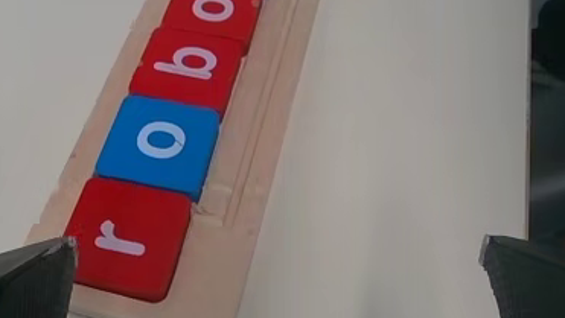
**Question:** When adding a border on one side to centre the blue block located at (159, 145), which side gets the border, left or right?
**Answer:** left

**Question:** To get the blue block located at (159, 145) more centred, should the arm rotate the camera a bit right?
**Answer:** no

